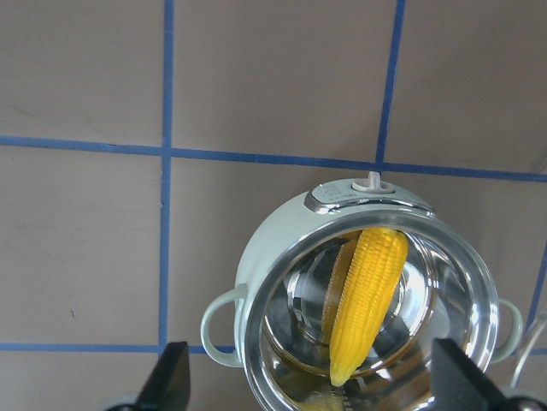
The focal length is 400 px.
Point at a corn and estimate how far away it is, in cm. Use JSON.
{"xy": [380, 253], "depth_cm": 37.2}
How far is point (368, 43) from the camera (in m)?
0.418
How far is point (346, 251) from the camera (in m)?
0.408
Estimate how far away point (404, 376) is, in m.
0.414
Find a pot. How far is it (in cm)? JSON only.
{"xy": [445, 299], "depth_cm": 40.6}
